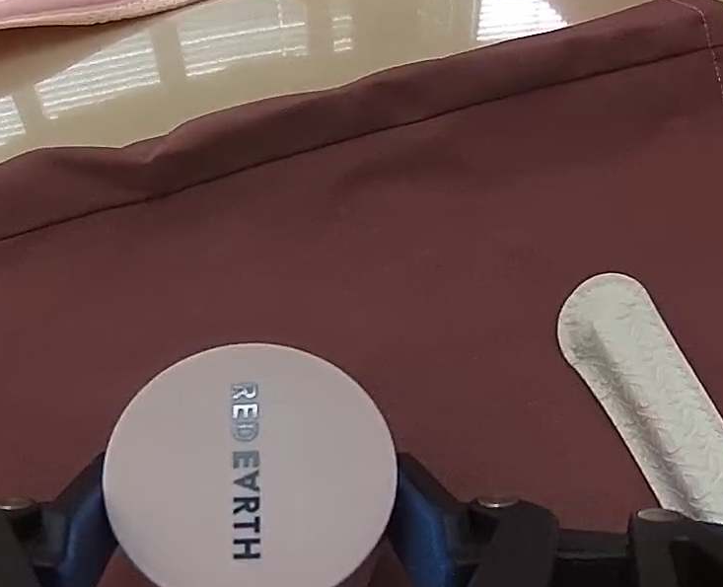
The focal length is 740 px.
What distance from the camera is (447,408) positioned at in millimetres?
194

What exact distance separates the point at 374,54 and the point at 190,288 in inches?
5.25

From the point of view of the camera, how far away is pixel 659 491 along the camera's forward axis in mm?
180

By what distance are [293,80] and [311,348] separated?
123 millimetres

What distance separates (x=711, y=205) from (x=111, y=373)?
0.203m

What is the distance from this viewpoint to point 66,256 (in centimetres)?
21.5

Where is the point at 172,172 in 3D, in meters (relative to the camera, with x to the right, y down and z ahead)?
(-0.060, -0.039, 0.228)

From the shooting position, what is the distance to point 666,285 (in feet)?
0.715

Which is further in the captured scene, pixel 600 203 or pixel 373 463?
pixel 600 203

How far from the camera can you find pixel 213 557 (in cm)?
11.8

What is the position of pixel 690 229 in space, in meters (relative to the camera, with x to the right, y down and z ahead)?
(0.112, -0.021, 0.231)

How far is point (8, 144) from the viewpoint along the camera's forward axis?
257 mm

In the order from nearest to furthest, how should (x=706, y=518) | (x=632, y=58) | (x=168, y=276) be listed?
(x=706, y=518), (x=168, y=276), (x=632, y=58)

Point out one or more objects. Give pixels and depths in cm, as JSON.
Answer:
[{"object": "maroon cloth", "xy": [363, 218], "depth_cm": 22.8}, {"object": "white RED EARTH jar", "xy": [252, 479], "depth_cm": 12.7}]

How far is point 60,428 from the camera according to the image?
0.599 ft

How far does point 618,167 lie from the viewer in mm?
245

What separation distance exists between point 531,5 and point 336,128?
0.450ft

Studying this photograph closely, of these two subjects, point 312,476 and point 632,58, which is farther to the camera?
point 632,58
